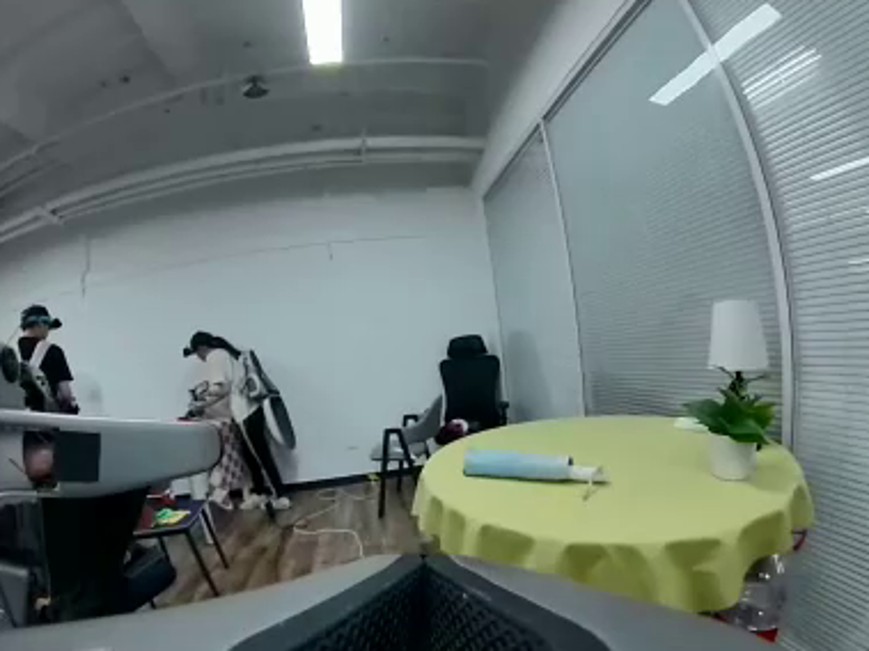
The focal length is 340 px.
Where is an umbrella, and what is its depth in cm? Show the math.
Pixel: (528, 466)
Opposite edges: (463, 462), (600, 473)
Apparent span = √((600 - 463)² + (473 - 462)²) = 137 px
True span ≈ 31.8 cm
Distance = focal length × true span / apparent span = 340 × 31.8 / 137 = 78.9 cm
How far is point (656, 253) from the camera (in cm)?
119.3
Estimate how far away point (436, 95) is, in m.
2.622
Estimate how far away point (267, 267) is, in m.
2.829
